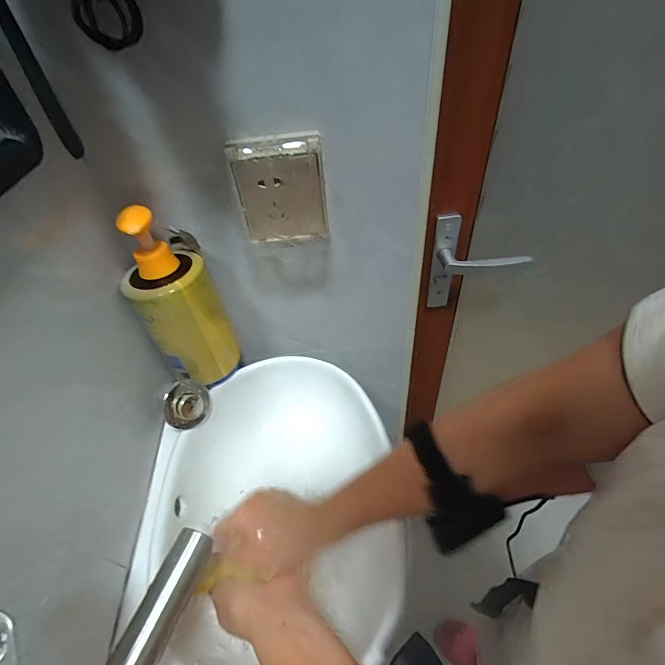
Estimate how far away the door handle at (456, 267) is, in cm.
59.7
